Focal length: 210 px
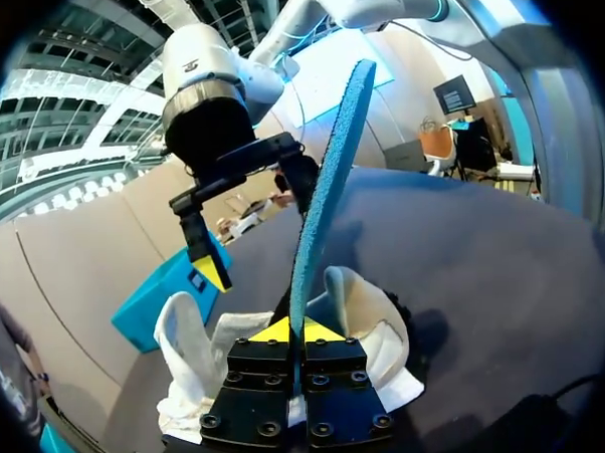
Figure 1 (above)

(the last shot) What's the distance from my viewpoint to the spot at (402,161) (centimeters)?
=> 134.1
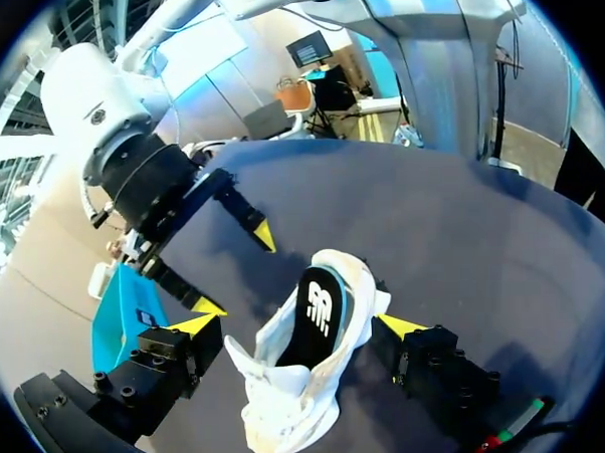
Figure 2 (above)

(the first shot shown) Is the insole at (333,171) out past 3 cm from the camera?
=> yes
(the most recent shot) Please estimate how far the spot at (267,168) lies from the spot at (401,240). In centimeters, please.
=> 43.6
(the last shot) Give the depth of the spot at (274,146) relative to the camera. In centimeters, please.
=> 66.9
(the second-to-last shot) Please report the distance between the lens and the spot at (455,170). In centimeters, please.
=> 163.0
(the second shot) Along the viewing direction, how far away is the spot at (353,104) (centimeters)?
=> 223.2
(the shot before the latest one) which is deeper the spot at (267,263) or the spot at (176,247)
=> spot at (176,247)
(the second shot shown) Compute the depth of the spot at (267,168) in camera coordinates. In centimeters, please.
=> 59.9
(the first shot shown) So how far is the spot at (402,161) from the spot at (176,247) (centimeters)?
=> 248.8
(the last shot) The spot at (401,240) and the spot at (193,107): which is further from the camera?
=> spot at (193,107)
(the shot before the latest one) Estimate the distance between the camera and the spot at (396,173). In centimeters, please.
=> 61.6
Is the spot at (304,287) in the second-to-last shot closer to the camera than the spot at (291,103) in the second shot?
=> yes
